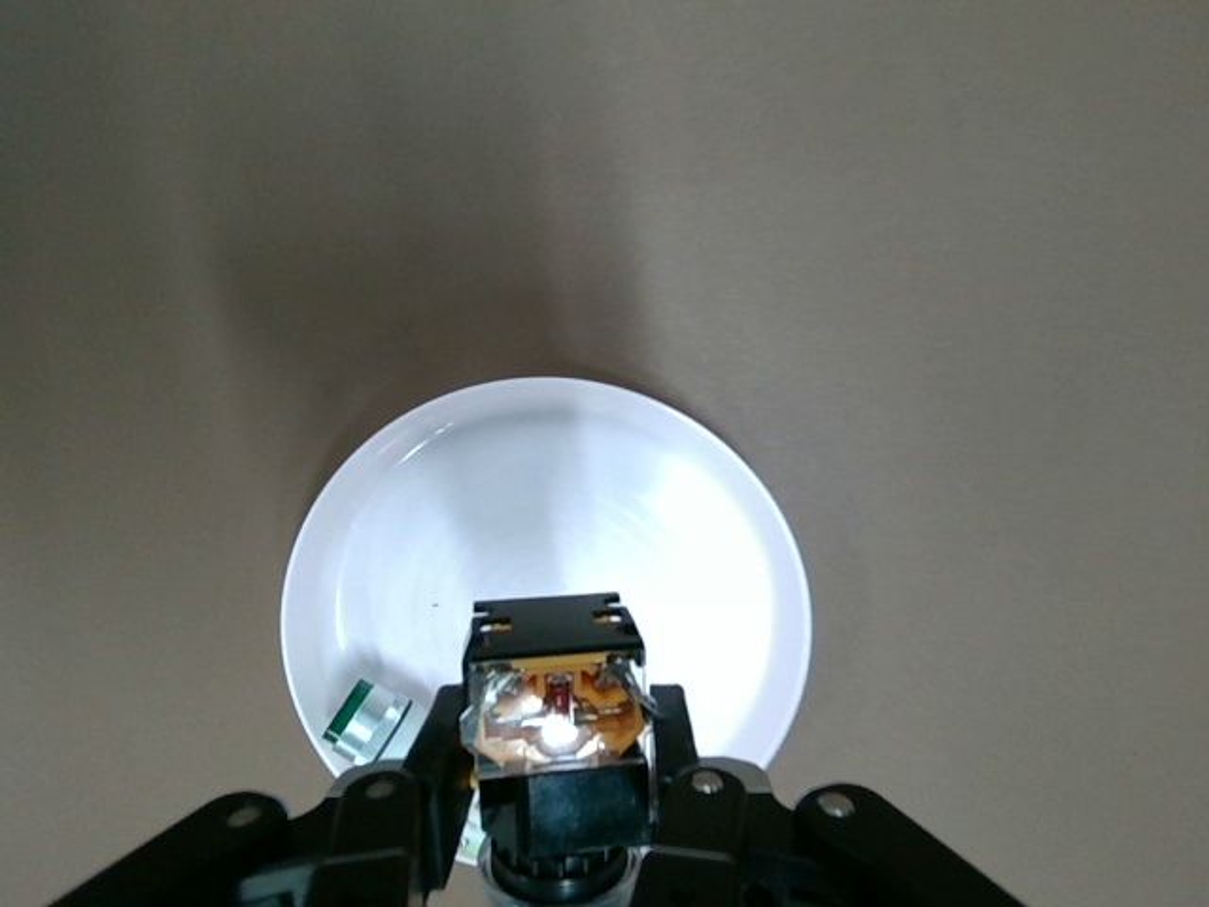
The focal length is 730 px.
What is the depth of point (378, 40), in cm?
23.7
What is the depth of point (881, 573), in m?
0.274
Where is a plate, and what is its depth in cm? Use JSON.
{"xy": [522, 486], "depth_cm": 26.0}
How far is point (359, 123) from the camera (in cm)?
24.1
